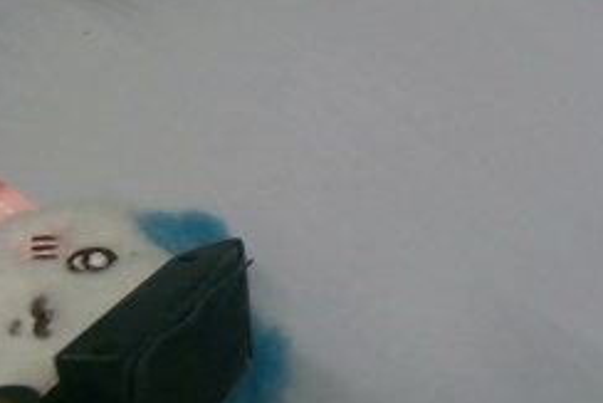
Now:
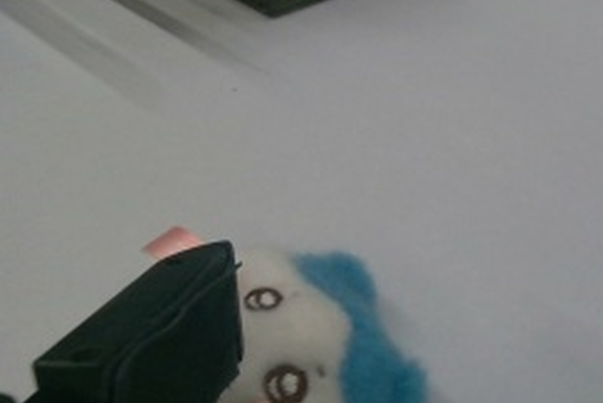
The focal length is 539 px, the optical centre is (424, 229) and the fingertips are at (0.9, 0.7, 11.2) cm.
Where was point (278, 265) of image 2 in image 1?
[115, 223]
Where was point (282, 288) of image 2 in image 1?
[118, 247]
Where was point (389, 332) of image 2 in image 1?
[250, 298]
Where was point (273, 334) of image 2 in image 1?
[102, 298]
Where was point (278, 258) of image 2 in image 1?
[116, 215]
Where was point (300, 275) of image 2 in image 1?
[142, 234]
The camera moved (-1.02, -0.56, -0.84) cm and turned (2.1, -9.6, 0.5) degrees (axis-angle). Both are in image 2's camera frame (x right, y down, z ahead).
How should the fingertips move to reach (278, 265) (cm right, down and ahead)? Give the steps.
Match in image 1: (115, 223)
Lens distortion: small
Corrected for the turn = (115, 223) rotated by (-2.1, 9.6, -0.5) degrees = (225, 245)
Parallax in x = 225 - 278 = -53 px
Pixels from centre = 225 - 424 = -199 px
Depth = (focal length * move right - pixels from centre * move ahead) / parallax = (539 * (-1.02) - (-199) * (-0.84)) / (-53) = (-549.78 - 167.16) / (-53) = -716.94 / (-53) = 13.5 cm
Right of the camera = (x - centre x) * depth / focal length = (278 - 424) * 13.5 / 539 = -3.7 cm
Down from the camera = (y - centre y) * depth / focal length = (265 - 229) * 13.5 / 539 = 0.9 cm
Offset = (right, down, depth) - fingertips = (-3.7, 0.9, 13.5) - (0.9, 0.7, 11.2) = (-4.6, 0.2, 2.3) cm
Between the fingers? no
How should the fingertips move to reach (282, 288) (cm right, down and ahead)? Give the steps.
Match in image 1: (118, 247)
Lens distortion: small
Corrected for the turn = (118, 247) rotated by (-2.1, 9.6, -0.5) degrees = (228, 267)
Parallax in x = 228 - 282 = -54 px
Pixels from centre = 228 - 424 = -196 px
Depth = (focal length * move right - pixels from centre * move ahead) / parallax = (539 * (-1.02) - (-196) * (-0.84)) / (-54) = (-549.78 - 164.64) / (-54) = -714.42 / (-54) = 13.2 cm
Right of the camera = (x - centre x) * depth / focal length = (282 - 424) * 13.2 / 539 = -3.5 cm
Down from the camera = (y - centre y) * depth / focal length = (288 - 229) * 13.2 / 539 = 1.4 cm
Offset = (right, down, depth) - fingertips = (-3.5, 1.4, 13.2) - (0.9, 0.7, 11.2) = (-4.4, 0.7, 2.0) cm
Between the fingers? no
